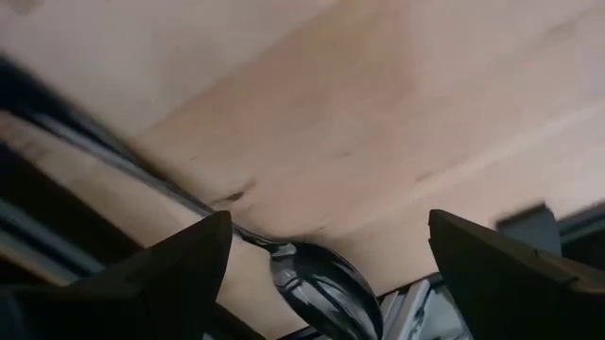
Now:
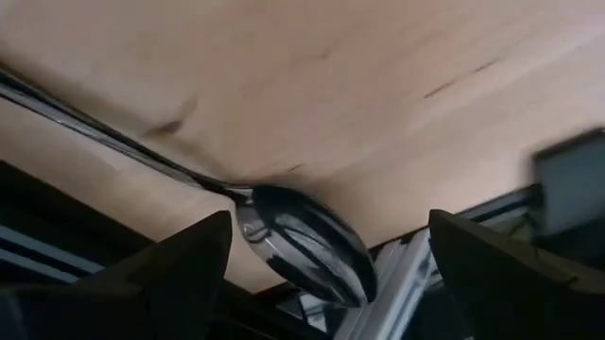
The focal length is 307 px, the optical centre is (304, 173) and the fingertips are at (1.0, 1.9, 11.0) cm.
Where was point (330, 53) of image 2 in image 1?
[350, 152]
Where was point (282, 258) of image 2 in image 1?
[309, 303]
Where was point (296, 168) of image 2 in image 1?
[320, 229]
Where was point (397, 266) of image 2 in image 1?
[398, 314]
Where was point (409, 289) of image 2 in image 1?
[408, 334]
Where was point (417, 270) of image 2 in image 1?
[414, 316]
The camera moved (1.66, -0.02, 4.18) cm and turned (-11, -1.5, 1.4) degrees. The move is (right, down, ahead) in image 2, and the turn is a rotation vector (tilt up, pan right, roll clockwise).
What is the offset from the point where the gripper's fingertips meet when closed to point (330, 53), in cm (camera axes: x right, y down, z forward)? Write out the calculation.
Same point in image 1: (350, 152)
Lens distortion: small
Without the rotation = (350, 152) rotated by (11, 1.5, -1.4) degrees = (359, 90)
Disparity in y = 90 - 53 = 37 px
Pixels from centre = 90 - 173 = -83 px
Depth = (focal length × move down - pixels from centre × move ahead) / disparity = (307 × (-0.02) - (-83) × 4.18) / 37 = (-6.14 - (-346.94)) / 37 = 340.8 / 37 = 9.2 cm
Right of the camera = (x - centre x) × depth / focal length = (330 - 304) × 9.2 / 307 = 0.8 cm
Down from the camera = (y - centre y) × depth / focal length = (53 - 173) × 9.2 / 307 = -3.6 cm
Offset = (right, down, depth) - fingertips = (0.8, -3.6, 9.2) - (1.0, 1.9, 11.0) = (-0.2, -5.5, -1.8) cm
Is that point where the fingertips would close? no
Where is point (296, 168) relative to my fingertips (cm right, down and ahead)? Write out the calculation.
Same point in image 1: (320, 229)
Lens distortion: small
Without the rotation = (320, 229) rotated by (11, 1.5, -1.4) degrees = (328, 169)
Disparity in x = 328 - 296 = 32 px
Pixels from centre = 328 - 304 = 24 px
Depth = (focal length × move right - pixels from centre × move ahead) / disparity = (307 × 1.66 - 24 × 4.18) / 32 = (509.62 - 100.32) / 32 = 409.3 / 32 = 12.8 cm
Right of the camera = (x - centre x) × depth / focal length = (296 - 304) × 12.8 / 307 = -0.3 cm
Down from the camera = (y - centre y) × depth / focal length = (168 - 173) × 12.8 / 307 = -0.2 cm
Offset = (right, down, depth) - fingertips = (-0.3, -0.2, 12.8) - (1.0, 1.9, 11.0) = (-1.3, -2.1, 1.8) cm
Is that point where the fingertips would close? no
